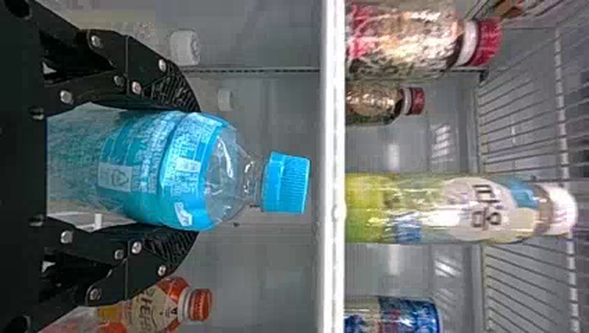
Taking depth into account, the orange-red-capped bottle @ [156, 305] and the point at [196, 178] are 12.1 inches apart.
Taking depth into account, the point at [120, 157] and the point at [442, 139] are 21.2 inches apart.
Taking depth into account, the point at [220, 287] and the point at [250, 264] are 2.7 inches apart.
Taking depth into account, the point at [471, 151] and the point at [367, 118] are 10.3 inches apart.
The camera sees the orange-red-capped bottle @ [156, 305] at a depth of 14.4 inches.
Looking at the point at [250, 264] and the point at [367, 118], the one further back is the point at [250, 264].
